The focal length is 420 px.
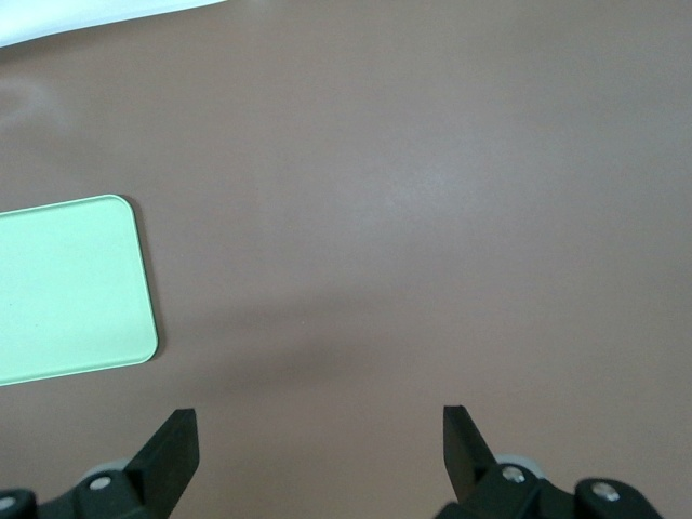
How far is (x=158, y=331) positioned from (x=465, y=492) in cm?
62.5

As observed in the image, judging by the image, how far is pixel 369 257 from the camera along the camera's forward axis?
0.64 m

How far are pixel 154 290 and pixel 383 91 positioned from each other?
46.7 cm

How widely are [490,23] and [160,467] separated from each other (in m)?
0.70

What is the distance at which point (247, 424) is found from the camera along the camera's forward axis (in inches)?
25.99

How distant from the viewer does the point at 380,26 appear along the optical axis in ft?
2.04

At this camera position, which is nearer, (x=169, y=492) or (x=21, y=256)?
(x=169, y=492)

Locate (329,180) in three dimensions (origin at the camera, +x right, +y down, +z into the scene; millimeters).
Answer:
(-29, -123, 635)

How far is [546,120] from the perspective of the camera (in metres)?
0.62

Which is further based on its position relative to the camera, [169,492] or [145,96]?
[145,96]

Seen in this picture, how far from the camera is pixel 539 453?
0.65 meters

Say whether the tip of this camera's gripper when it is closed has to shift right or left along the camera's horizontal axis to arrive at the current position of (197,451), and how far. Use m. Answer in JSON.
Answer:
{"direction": "left", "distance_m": 0.047}

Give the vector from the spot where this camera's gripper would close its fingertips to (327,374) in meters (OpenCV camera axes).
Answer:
(-0.023, 0.117, 0.489)

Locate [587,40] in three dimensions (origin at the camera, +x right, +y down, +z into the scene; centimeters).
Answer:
(35.4, -32.7, 61.4)

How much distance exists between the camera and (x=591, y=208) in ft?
2.06

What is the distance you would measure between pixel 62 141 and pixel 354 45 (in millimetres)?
472

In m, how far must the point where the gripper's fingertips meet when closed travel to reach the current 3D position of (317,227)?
0.49

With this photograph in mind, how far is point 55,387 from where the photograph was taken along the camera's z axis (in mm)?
663

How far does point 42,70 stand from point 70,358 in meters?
0.45

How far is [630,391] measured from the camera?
2.108 feet

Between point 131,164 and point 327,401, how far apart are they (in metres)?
0.48

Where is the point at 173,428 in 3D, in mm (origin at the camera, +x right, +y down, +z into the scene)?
(-57, 54, 135)

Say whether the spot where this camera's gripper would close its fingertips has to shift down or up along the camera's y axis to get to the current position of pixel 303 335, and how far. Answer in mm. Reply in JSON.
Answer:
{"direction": "down", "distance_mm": 56}

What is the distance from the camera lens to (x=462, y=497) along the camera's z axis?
0.445ft
